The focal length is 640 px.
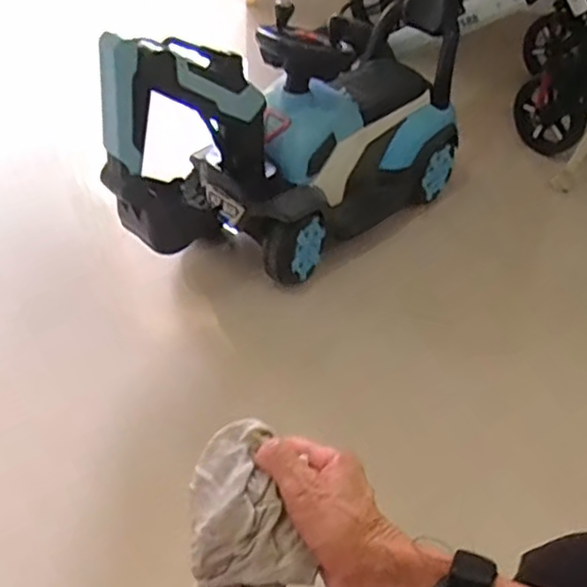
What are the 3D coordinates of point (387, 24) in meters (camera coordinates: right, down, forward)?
(0.221, -0.628, 1.507)

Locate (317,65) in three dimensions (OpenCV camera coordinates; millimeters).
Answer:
(43, -411, 1169)

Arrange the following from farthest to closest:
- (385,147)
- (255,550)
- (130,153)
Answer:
(385,147) → (130,153) → (255,550)

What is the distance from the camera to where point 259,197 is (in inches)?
46.11

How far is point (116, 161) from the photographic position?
975 mm

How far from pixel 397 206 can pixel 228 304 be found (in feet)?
1.423

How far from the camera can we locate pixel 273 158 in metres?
1.199

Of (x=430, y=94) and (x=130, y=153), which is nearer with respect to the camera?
(x=130, y=153)

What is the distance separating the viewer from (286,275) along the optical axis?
47.80 inches

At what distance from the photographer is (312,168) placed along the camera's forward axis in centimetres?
122.8

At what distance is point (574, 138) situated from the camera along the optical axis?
1.622m

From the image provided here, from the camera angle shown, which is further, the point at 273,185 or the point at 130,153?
the point at 273,185

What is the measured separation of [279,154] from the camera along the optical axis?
120.2 cm

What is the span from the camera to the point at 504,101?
205.9 cm

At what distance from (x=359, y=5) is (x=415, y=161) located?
1.027 metres

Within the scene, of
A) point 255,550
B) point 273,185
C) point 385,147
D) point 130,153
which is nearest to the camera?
point 255,550

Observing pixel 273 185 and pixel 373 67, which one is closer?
pixel 273 185

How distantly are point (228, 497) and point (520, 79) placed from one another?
78.14 inches

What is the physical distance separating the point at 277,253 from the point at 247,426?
77.2 centimetres

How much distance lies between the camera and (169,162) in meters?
1.350

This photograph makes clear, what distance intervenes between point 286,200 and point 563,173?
30.73 inches

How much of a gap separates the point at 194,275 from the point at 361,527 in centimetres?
108.8

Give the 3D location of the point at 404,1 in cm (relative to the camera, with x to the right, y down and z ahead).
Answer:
(25.5, -66.9, 148.0)
